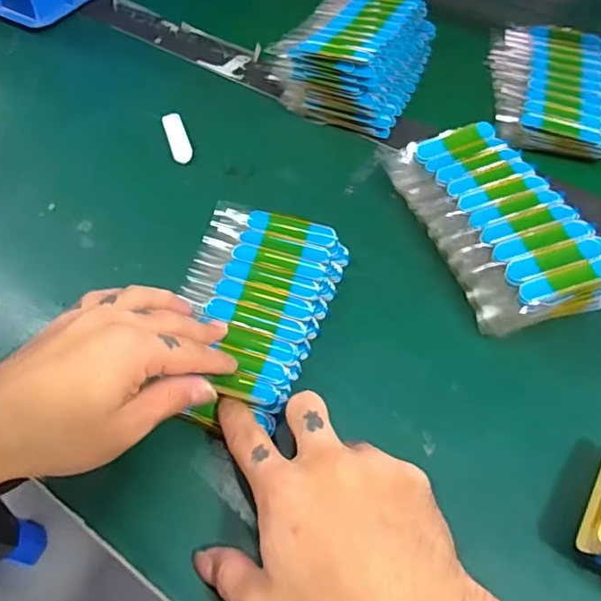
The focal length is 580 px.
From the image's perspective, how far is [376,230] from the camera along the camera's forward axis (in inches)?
16.52

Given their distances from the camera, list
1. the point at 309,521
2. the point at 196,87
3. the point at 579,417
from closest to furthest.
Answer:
the point at 309,521, the point at 579,417, the point at 196,87

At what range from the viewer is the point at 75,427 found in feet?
0.857

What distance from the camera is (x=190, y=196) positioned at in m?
0.440

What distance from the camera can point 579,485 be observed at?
32.8 cm

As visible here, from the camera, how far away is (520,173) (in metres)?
0.404

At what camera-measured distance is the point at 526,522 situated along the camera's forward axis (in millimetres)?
316

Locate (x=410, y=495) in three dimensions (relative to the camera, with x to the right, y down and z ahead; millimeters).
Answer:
(46, 83, 259)

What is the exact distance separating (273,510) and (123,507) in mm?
114

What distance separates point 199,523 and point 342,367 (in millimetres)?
122

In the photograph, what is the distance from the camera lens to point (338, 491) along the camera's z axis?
25.5cm

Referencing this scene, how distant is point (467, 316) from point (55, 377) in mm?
248

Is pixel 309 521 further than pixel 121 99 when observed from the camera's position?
No

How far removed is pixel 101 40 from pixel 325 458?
18.95 inches

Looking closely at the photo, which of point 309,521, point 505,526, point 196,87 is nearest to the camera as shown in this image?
point 309,521

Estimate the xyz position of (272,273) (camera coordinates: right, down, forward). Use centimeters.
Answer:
(-2.0, -1.9, 37.7)

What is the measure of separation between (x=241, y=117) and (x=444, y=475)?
1.066 ft

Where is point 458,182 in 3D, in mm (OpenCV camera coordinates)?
(109, -83, 405)

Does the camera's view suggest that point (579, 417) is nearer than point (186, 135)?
Yes

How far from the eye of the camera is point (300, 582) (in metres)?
0.240

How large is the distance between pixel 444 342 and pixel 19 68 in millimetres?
469

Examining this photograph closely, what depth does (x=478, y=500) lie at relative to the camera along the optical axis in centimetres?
32.3
